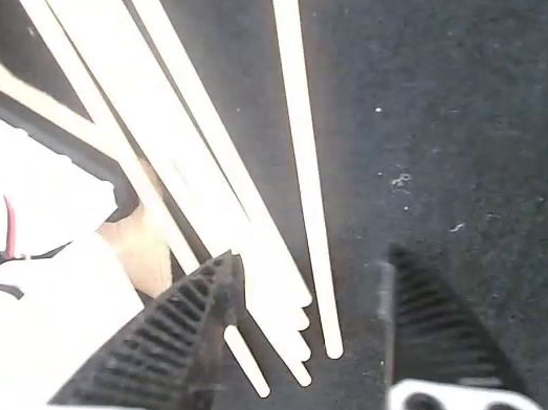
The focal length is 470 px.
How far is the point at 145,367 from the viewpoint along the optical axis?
9.0cm

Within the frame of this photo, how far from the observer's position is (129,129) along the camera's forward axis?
141 millimetres

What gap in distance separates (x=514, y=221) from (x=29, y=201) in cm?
15.0

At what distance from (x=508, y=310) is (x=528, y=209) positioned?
0.039m

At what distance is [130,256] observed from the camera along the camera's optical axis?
16.9 cm

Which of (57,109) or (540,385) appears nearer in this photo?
(57,109)

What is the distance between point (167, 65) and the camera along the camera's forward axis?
129 millimetres

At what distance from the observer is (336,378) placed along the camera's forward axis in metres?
0.188

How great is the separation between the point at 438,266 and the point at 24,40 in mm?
139

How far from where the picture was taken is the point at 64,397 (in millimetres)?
83

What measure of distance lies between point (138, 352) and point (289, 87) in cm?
7.5

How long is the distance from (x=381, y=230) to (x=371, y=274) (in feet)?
0.060

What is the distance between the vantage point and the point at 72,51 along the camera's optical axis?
0.131m

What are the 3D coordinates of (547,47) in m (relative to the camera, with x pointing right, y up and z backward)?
(0.064, 0.037, -0.110)

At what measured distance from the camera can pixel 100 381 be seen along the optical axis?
0.284 feet

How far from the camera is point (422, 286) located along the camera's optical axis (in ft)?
0.350

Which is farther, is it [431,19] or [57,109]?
[57,109]

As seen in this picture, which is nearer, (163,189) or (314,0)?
(314,0)

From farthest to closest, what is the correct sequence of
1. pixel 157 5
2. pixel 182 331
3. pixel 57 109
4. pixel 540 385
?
pixel 540 385 → pixel 57 109 → pixel 157 5 → pixel 182 331

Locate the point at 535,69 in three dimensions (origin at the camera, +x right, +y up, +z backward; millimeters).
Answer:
(63, 33, -113)

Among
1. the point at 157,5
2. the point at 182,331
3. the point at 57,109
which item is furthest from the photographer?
the point at 57,109

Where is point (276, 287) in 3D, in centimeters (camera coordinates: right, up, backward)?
(0.1, -2.9, -16.7)

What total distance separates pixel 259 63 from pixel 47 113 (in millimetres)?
68
